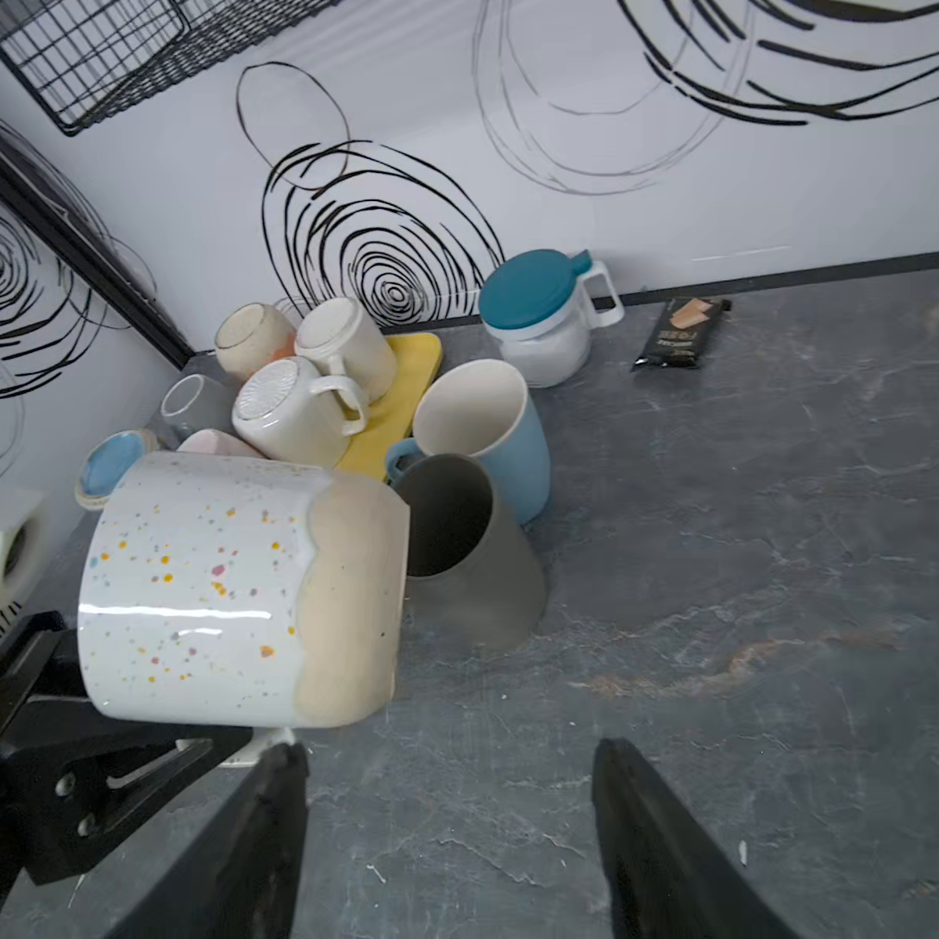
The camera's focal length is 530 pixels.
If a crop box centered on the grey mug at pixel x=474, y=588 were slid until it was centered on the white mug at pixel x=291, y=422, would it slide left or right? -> left
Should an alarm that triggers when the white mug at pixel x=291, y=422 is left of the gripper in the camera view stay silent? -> no
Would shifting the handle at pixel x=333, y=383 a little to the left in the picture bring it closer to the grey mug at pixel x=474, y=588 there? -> no
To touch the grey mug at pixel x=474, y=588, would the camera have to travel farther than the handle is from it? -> no
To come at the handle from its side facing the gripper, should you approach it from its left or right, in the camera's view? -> right
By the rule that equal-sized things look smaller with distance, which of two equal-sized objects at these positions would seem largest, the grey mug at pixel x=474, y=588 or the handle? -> the grey mug
